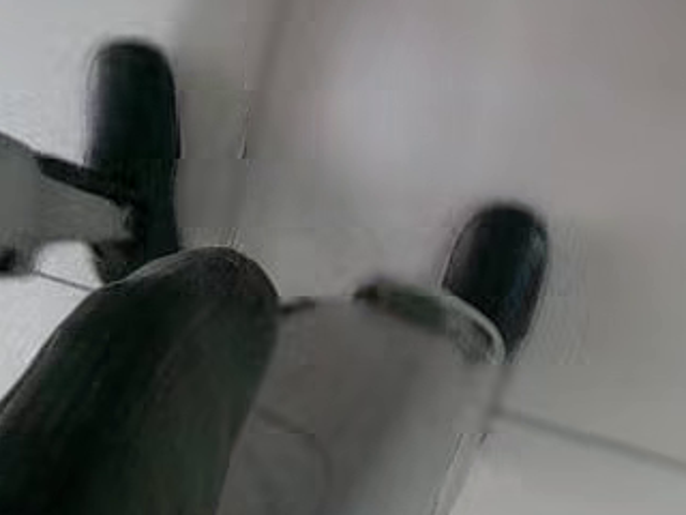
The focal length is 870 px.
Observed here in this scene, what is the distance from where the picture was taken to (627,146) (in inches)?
22.43

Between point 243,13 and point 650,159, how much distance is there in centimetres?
30.4

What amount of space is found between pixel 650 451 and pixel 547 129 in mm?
232

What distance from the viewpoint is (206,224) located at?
2.100 feet

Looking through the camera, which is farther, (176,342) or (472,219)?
(472,219)

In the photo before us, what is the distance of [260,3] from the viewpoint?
616 millimetres

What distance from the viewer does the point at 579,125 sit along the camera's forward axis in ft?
1.887

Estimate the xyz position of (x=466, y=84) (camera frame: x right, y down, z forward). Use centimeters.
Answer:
(8.5, -12.0, 58.9)

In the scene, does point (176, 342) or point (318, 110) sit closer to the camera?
point (176, 342)

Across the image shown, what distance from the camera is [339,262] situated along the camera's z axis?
619 millimetres

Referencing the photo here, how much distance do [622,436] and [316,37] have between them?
350 mm

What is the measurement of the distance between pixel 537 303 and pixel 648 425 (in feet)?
0.370

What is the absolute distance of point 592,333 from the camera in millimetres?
585

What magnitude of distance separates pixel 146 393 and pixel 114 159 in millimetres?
576

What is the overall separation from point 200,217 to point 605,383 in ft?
1.012

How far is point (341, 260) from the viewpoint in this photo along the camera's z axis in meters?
0.618

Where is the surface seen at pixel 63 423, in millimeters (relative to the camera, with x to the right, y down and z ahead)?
(-20, 12, 67)

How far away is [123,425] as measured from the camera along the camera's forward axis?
6.9cm

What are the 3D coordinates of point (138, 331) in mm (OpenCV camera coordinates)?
(-17, 6, 76)

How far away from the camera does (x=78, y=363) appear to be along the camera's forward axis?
0.240ft

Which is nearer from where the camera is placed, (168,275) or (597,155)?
(168,275)
